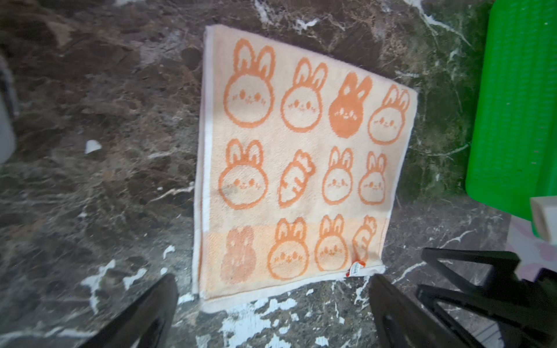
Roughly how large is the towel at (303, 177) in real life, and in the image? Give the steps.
Actual span ≈ 25.1 cm
Edges: (296, 287), (312, 52)
Apparent span = sqrt((312 - 296)^2 + (287 - 52)^2) = 236 px
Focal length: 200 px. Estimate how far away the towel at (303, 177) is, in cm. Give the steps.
Depth = focal length * actual span / apparent span = 200 * 25.1 / 236 = 21.3 cm
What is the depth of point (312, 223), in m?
0.23
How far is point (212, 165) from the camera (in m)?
0.18
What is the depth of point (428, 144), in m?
0.30
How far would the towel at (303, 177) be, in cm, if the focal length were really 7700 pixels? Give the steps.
Depth = focal length * actual span / apparent span = 7700 * 25.1 / 236 = 818.9 cm
